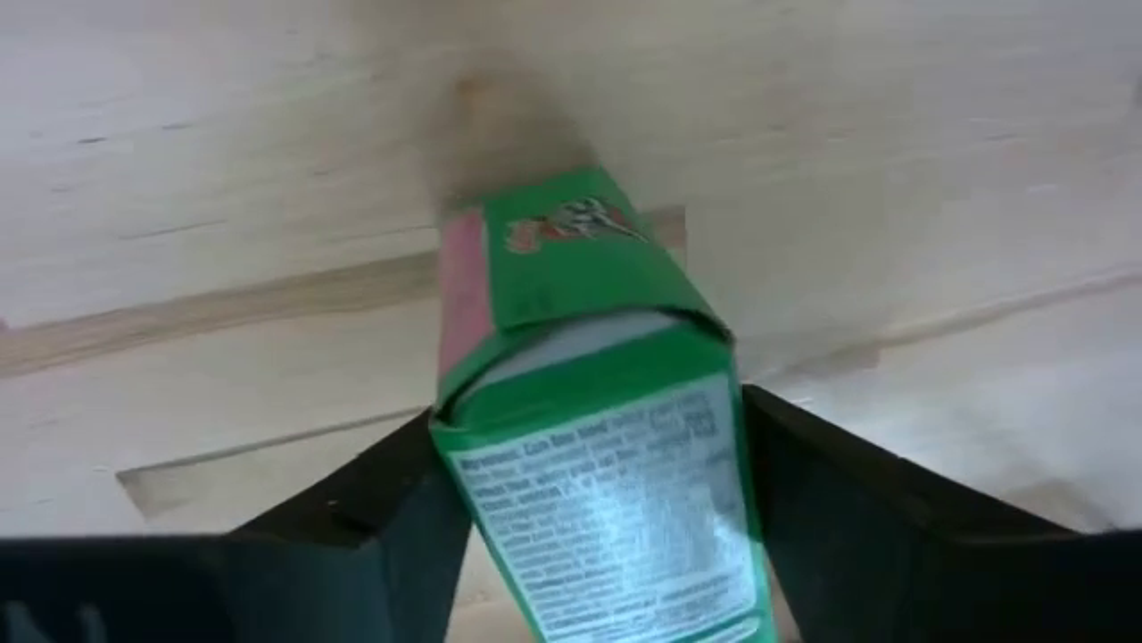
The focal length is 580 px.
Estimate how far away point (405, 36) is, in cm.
11.6
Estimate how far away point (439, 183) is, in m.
0.13
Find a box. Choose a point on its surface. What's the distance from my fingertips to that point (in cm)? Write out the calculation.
Where the fingertips would meet: pixel (625, 417), depth ~ 10.9 cm
Box: pixel (589, 436), depth ~ 7.6 cm
Ahead = object depth - fingertip depth = 7.6 - 10.9 = -3.3 cm
Right of the fingertips ~ -0.8 cm
Down from the fingertips ~ -0.3 cm
Straight-line distance = sqrt(ahead**2 + right**2 + down**2) = sqrt((-3.3)**2 + (-0.8)**2 + (-0.3)**2) = 3.4 cm
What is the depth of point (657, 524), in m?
0.09
